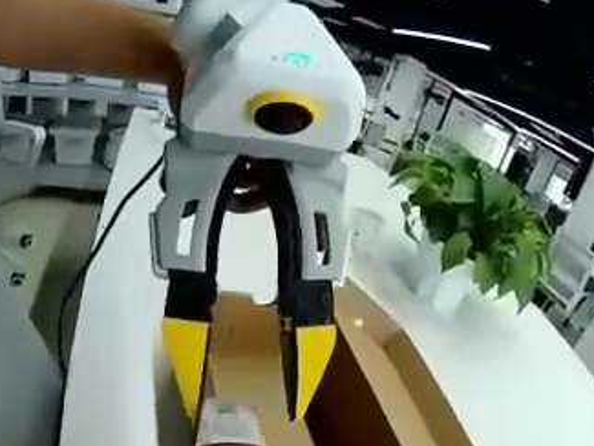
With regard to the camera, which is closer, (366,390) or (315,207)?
(315,207)

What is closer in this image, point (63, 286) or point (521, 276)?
point (521, 276)

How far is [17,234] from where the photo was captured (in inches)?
63.51

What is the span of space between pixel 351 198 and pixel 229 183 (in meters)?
1.035

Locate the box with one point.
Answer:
[413,434]

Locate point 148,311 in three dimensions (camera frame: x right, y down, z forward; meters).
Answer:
(-0.185, 0.109, 0.449)

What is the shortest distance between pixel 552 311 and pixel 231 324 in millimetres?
3397

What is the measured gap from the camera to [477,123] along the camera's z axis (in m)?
5.838

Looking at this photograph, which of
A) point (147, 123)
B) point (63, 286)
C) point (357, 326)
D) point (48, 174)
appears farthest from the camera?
point (48, 174)

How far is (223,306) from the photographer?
0.394 m

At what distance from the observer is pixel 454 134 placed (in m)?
6.095

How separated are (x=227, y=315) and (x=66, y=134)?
240.3cm

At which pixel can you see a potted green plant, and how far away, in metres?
(468, 220), 0.639 metres

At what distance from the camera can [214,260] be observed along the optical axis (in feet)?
0.588

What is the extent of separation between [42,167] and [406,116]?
5.789 metres

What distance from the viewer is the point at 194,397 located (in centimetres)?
15.7

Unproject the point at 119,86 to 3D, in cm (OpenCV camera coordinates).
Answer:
(-104.3, -88.4, 210.7)

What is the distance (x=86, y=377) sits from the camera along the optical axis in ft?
1.068

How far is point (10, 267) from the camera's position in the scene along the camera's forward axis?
1384 millimetres
